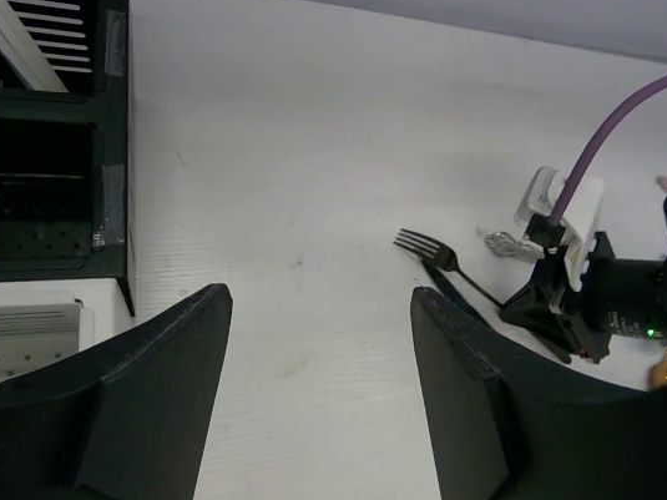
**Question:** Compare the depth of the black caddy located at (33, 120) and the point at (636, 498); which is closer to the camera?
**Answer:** The point at (636, 498).

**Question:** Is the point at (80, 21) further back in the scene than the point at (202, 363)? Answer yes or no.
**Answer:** Yes.

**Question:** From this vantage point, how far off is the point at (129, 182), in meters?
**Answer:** 0.267 m.

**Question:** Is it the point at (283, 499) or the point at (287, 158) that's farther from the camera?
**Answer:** The point at (287, 158).

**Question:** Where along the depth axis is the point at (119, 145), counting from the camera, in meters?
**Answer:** 0.263 m.

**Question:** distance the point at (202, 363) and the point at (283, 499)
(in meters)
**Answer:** 0.281 m.

